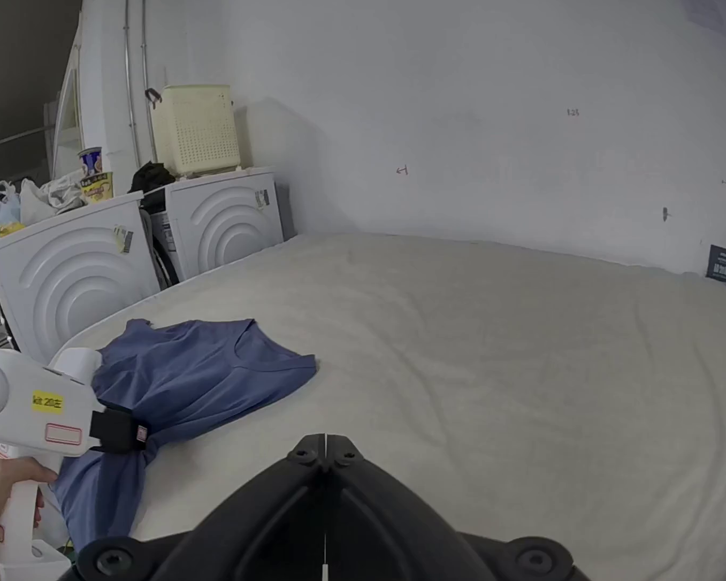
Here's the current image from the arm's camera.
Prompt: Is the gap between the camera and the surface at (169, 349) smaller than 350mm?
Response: Nope.

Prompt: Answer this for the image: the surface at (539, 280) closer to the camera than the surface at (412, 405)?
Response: Nope.

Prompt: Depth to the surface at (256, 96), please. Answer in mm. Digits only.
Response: 1344

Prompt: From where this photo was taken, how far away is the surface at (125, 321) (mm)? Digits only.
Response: 603

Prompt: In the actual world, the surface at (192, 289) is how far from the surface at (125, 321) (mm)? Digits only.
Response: 216

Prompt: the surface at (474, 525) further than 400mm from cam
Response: Nope.

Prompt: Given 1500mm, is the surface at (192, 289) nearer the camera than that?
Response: Yep.

